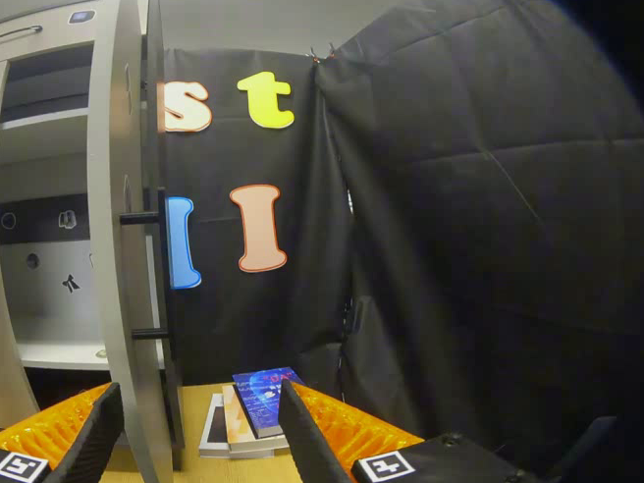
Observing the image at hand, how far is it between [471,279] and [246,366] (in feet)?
1.08

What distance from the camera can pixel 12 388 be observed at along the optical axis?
0.11m

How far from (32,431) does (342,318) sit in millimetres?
419

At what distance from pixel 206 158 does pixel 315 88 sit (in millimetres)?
227

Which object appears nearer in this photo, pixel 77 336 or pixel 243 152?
pixel 77 336

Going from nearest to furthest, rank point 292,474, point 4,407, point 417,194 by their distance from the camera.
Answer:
point 4,407 < point 292,474 < point 417,194

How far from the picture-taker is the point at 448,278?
319mm

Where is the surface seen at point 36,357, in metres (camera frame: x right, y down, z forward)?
(-0.183, 0.093, 0.132)

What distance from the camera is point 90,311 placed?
9.29 inches

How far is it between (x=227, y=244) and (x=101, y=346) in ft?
0.78

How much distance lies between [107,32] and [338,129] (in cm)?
39.8

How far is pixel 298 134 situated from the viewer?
0.44 m

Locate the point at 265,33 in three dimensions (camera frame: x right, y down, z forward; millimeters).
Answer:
(-55, -423, 450)

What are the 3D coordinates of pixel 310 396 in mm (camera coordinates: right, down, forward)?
(0, 74, 122)

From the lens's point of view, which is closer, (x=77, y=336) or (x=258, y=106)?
(x=77, y=336)

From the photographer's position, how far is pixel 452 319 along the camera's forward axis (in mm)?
315

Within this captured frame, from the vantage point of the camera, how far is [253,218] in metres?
0.41

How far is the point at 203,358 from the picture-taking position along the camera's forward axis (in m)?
0.39

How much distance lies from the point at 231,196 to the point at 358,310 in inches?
9.80

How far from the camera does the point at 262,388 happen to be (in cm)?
28.5

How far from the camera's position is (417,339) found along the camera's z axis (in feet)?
1.16

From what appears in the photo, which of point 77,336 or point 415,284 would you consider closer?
point 77,336

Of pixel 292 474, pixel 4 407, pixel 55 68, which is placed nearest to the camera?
pixel 4 407
